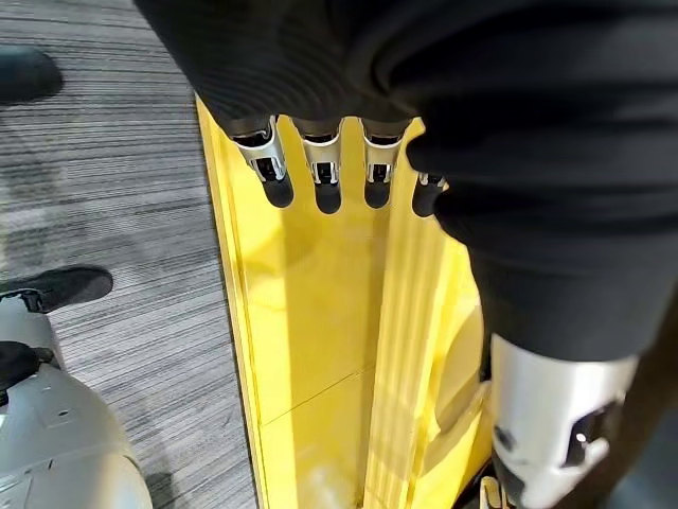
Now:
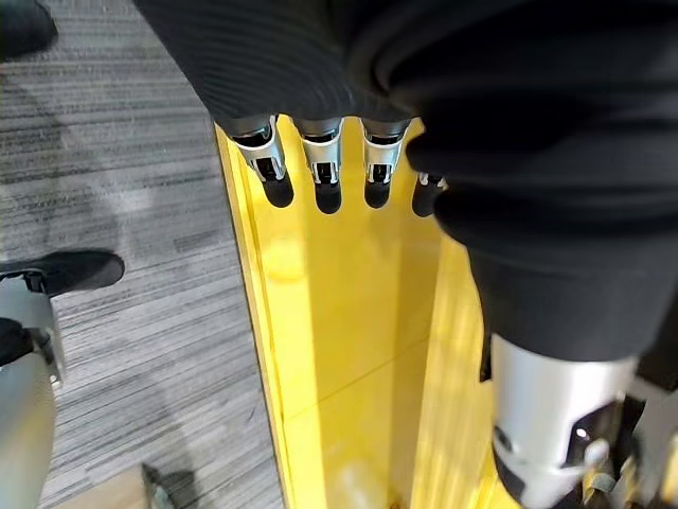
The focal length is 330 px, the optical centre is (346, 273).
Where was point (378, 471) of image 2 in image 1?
[346, 470]
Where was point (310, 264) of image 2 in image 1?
[287, 286]
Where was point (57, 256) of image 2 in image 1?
[52, 274]
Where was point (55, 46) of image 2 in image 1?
[60, 92]
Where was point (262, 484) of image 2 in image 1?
[236, 484]
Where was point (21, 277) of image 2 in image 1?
[19, 296]
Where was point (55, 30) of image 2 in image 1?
[61, 78]
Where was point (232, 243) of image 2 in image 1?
[216, 262]
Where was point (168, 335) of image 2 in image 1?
[152, 347]
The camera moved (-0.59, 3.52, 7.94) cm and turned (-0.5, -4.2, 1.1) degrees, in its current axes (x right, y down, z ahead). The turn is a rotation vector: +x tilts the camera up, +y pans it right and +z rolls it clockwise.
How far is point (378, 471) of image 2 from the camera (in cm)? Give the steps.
Same point in image 1: (346, 470)
Lens distortion: small
With the camera's turn undone = (346, 470) rotated by (0.5, 4.2, -1.1) degrees = (374, 466)
Disparity in y = 466 − 471 = -5 px, too small to triangulate
Depth by eye ≈ 91.0 cm
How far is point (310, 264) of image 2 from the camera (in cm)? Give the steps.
Same point in image 1: (287, 286)
Lens distortion: small
With the camera's turn undone = (287, 286) rotated by (0.5, 4.2, -1.1) degrees = (312, 284)
Disparity in y = 284 − 264 = 20 px
Pixels from centre = 284 − 273 = 11 px
Depth = (focal length × move down − pixels from centre × move ahead) ÷ disparity = (330 × 3.52 − 11 × 7.94) ÷ 20 = (1161.6 − 87.34) ÷ 20 = 1074.26 ÷ 20 = 53.7 cm
